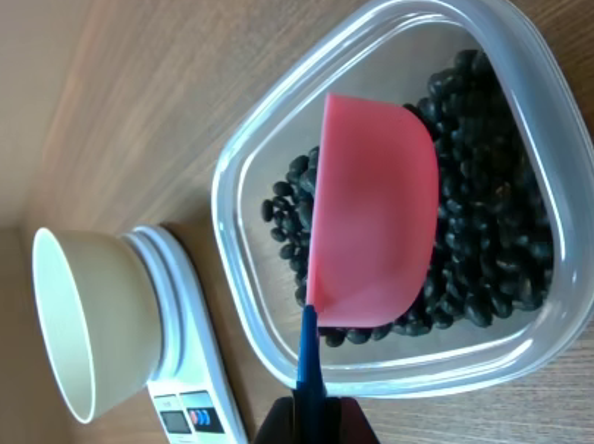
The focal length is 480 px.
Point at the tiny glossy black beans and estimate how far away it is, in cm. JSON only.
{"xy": [486, 191], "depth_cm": 15.0}
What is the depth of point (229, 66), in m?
0.329
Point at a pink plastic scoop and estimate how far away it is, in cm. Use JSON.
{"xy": [368, 226], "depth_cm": 12.7}
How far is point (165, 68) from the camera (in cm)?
40.1
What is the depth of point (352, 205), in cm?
12.7
